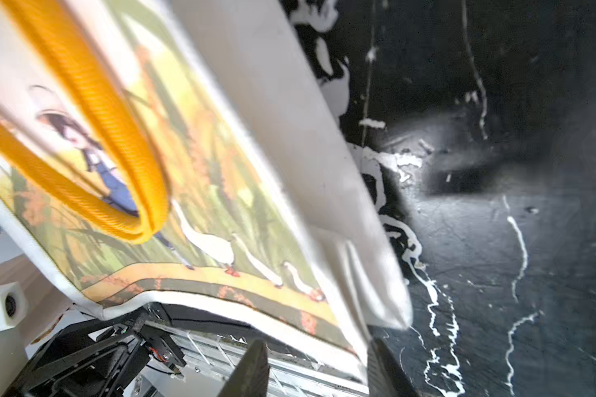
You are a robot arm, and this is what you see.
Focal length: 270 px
**Pulling the canvas bag at pixel x=170, y=261 toward the side edge of the photo it's closest to: right or left?**
left

**Left or right: which direction should I push the canvas bag at pixel x=170, y=261 to close its gap with the photo's centre line?**
right

